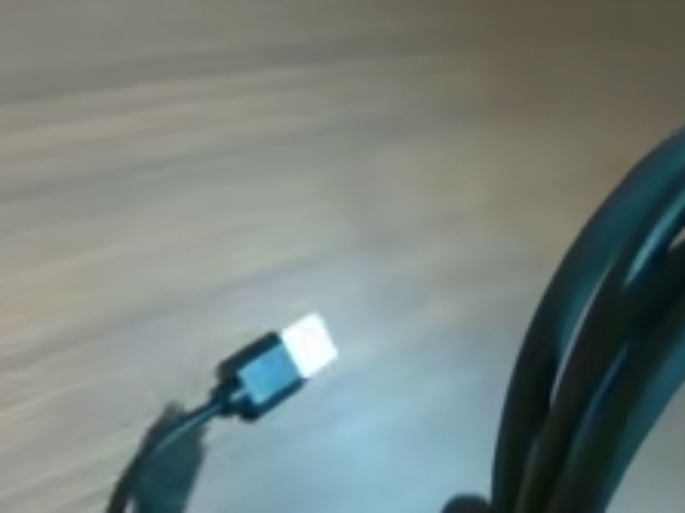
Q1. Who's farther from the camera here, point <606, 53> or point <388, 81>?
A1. Farther: point <606, 53>

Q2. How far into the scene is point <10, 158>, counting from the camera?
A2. Point <10, 158> sits about 0.415 metres away.

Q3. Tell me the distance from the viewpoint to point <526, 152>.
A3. 0.590 metres or so.

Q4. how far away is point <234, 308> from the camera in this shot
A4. 0.449 metres, roughly.

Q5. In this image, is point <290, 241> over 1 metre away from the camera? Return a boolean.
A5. false

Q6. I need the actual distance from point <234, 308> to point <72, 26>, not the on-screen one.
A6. They're about 0.140 metres apart.

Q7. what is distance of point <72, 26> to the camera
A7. Approximately 0.449 metres.

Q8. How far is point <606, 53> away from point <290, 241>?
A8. Somewhere around 0.314 metres.

